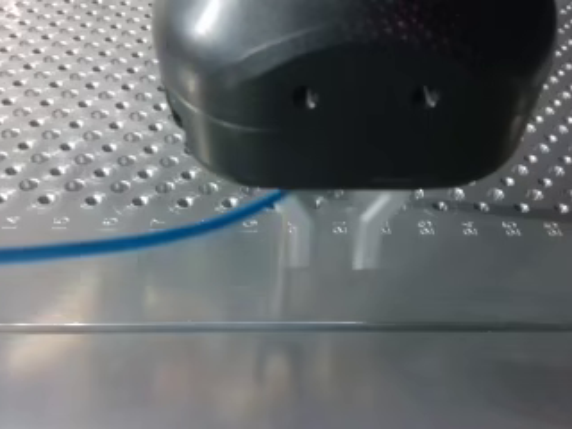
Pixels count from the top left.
Q: How far is the surface at [77, 347] from where the picture was taken?
A: The depth is 18.8 cm.
Q: How much distance separates the camera from the surface at [9, 317]?
A: 19.5 cm or so.
Q: By how much does the camera's distance to the surface at [231, 210] exceed its distance to the surface at [233, 328]?
A: Roughly 4.8 cm farther from the camera.
Q: The surface at [161, 136] or the surface at [360, 231], farther from camera?
A: The surface at [161, 136], by depth.
Q: Estimate the distance that separates the surface at [9, 317] and the surface at [161, 136].
A: Somewhere around 12.3 cm.
Q: Along the viewing direction, how far away is the surface at [118, 143]?
A: Looks like 27.8 cm.
